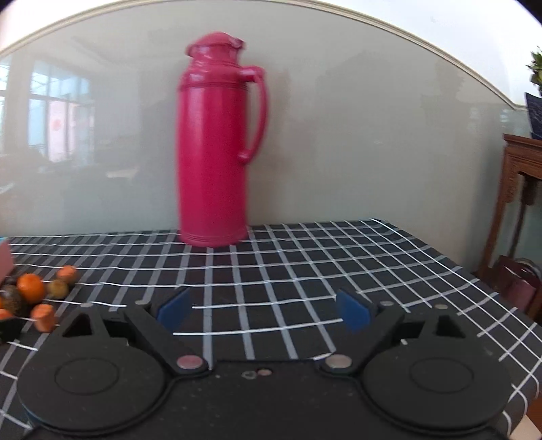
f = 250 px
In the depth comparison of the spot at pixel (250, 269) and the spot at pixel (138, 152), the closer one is the spot at pixel (250, 269).
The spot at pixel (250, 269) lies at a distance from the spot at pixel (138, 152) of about 34.3 cm.
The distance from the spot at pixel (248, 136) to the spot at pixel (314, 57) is 25.2 cm.
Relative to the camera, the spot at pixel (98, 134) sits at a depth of 42.9 cm.
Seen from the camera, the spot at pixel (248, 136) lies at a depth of 46.2 cm.
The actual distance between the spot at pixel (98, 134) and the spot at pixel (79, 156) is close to 6.8 cm.
